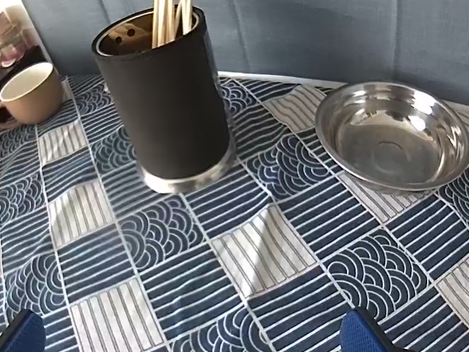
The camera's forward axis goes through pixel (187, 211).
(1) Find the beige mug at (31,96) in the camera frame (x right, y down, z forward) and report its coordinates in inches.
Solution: (-9.2, -6.6, 20.0)
